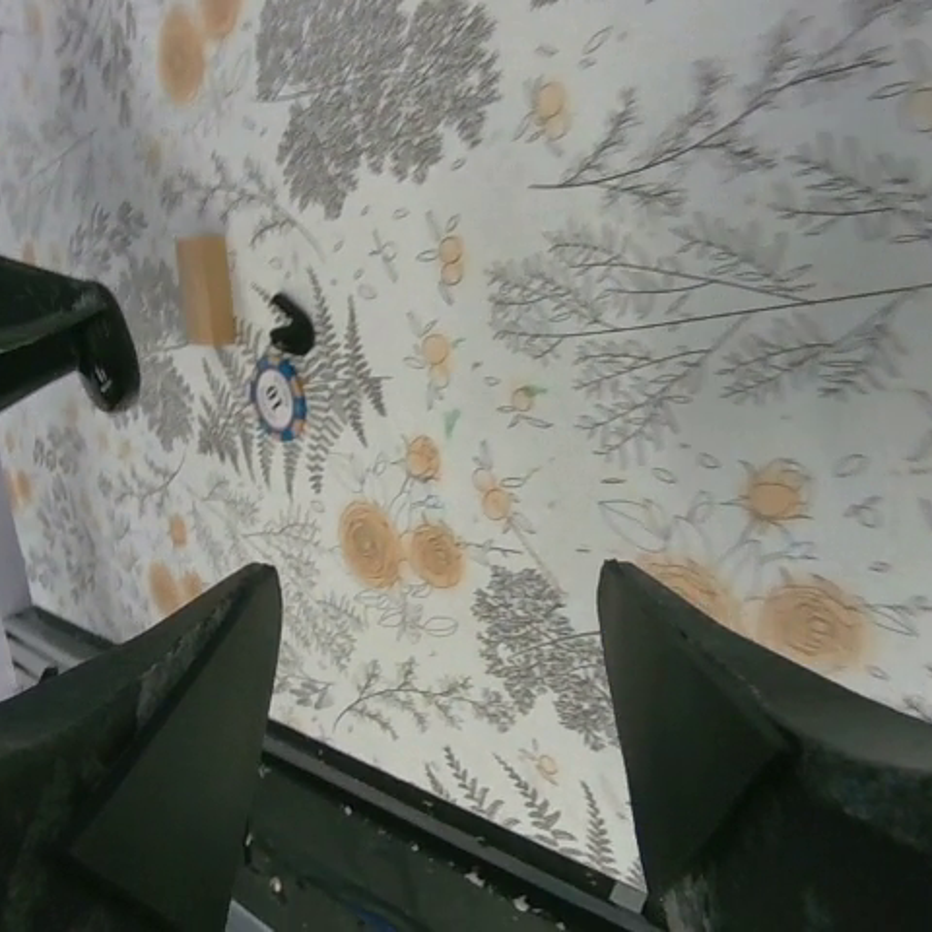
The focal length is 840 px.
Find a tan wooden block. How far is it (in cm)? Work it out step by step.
Location: (202, 251)
Opposite edges: (200, 238), (213, 344)
Span in pixels = sqrt((213 - 200)^2 + (344 - 238)^2) = 107 px
Actual span: about 4.8 cm
Distance = focal length * actual span / span in pixels = 840 * 4.8 / 107 = 37.7 cm
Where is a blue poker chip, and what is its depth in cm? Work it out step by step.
Location: (278, 383)
Opposite edges: (261, 360), (299, 436)
Span in pixels = sqrt((299 - 261)^2 + (436 - 360)^2) = 85 px
Actual span: about 4.0 cm
Distance = focal length * actual span / span in pixels = 840 * 4.0 / 85 = 39.5 cm
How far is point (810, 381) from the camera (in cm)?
21.7
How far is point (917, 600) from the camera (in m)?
0.211
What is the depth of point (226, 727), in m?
0.112
